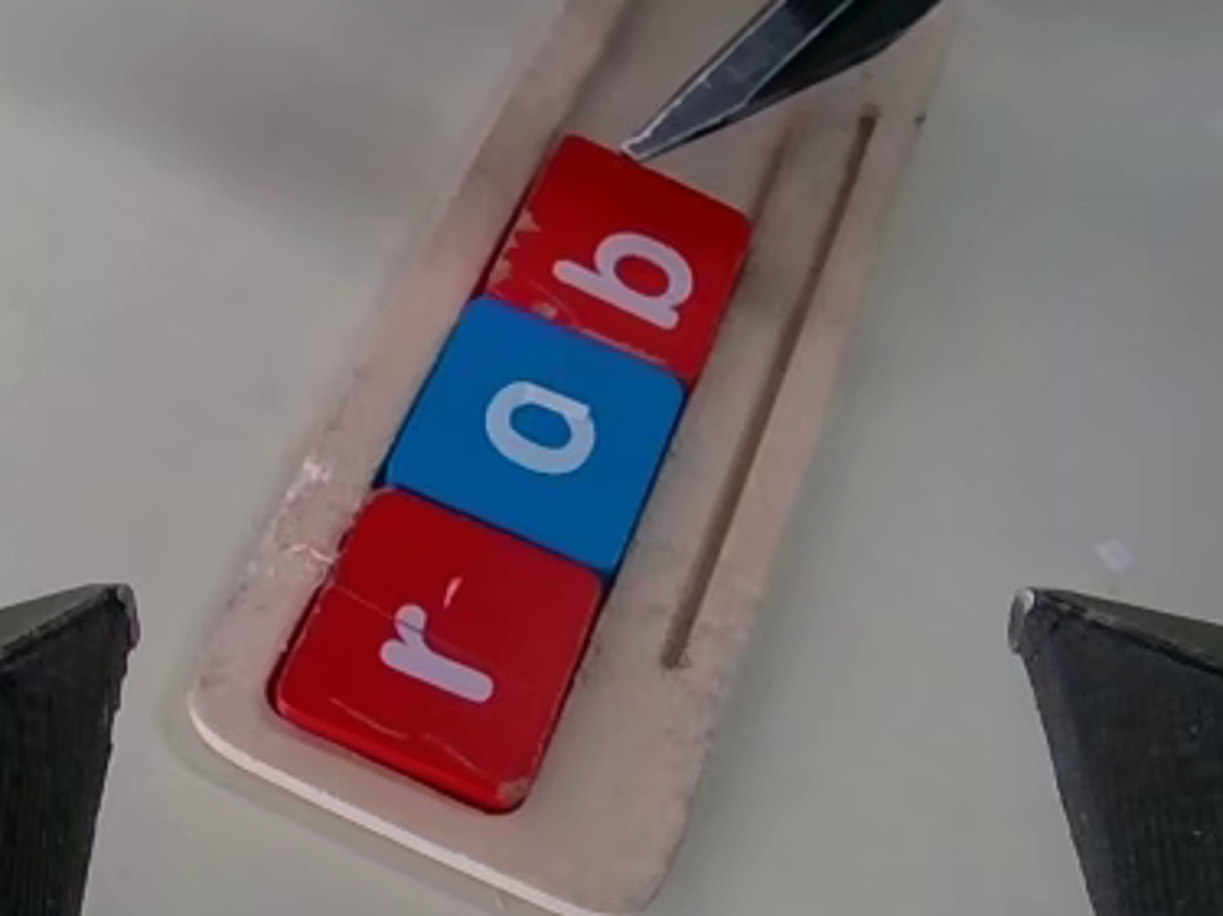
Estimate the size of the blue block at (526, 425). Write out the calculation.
True span ≈ 3.1 cm
Opposite edges: (428, 384), (650, 478)
Apparent span = √((650 - 428)² + (478 - 384)²) = 241 px
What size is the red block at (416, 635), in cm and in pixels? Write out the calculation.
True span ≈ 3.1 cm
Opposite edges: (321, 593), (559, 700)
Apparent span = √((559 - 321)² + (700 - 593)²) = 261 px
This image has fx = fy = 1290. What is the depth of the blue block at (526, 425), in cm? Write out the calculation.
Depth = focal length · true span / apparent span = 1290 · 3.1 / 241 = 16.6 cm
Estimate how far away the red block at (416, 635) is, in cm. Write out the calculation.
Depth = focal length · true span / apparent span = 1290 · 3.1 / 261 = 15.3 cm
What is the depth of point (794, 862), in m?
0.154
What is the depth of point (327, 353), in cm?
17.3
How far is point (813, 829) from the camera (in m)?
0.156
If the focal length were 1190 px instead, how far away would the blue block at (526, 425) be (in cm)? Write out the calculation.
Depth = focal length · true span / apparent span = 1190 · 3.1 / 241 = 15.3 cm
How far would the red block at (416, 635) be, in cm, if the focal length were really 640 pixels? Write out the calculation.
Depth = focal length · true span / apparent span = 640 · 3.1 / 261 = 7.6 cm
